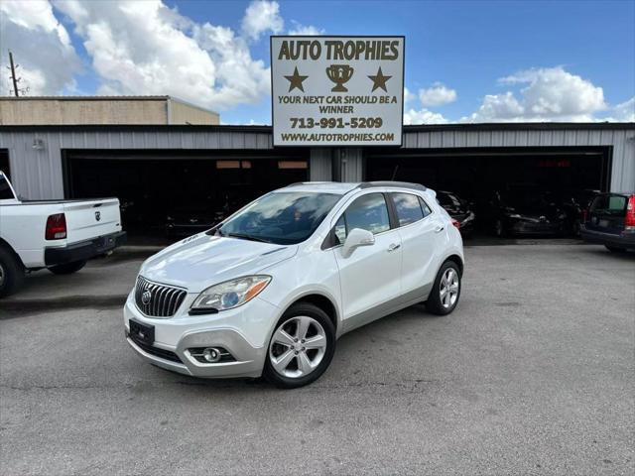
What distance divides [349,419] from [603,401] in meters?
1.96

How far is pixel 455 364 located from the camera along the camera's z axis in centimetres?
418

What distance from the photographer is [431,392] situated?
3621mm

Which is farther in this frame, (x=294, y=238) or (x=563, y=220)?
(x=563, y=220)

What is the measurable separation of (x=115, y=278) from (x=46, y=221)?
2.10 m

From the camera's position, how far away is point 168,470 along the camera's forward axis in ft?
8.75

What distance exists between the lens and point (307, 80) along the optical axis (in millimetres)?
11695

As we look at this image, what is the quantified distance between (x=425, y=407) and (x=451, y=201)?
10841mm

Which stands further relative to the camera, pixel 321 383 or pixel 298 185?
pixel 298 185

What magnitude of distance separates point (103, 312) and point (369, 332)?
3513mm

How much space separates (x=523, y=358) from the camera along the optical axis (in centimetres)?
431

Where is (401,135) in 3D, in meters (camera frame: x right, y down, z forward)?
(2.17, -2.66, 11.81)

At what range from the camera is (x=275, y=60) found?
1156 centimetres

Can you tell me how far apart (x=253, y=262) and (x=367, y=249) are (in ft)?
3.95

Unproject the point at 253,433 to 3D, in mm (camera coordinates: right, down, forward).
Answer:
(-428, 1310, 3049)

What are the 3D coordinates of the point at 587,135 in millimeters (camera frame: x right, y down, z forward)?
(7422, -2819, 12523)

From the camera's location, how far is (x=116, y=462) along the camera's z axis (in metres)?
2.75

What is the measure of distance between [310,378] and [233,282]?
3.43 ft

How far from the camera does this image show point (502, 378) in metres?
3.87

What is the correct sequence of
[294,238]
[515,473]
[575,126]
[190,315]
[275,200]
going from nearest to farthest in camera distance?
[515,473]
[190,315]
[294,238]
[275,200]
[575,126]

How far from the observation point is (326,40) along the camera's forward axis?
37.8 feet

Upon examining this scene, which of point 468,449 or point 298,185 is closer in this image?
point 468,449

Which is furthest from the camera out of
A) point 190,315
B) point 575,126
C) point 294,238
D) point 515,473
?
point 575,126
